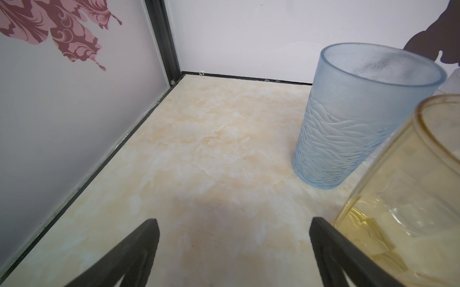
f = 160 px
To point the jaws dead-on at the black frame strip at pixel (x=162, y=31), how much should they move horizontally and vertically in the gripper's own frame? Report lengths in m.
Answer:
0.165 m to the left and 0.126 m up
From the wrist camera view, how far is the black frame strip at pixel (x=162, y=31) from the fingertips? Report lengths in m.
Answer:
0.443 m
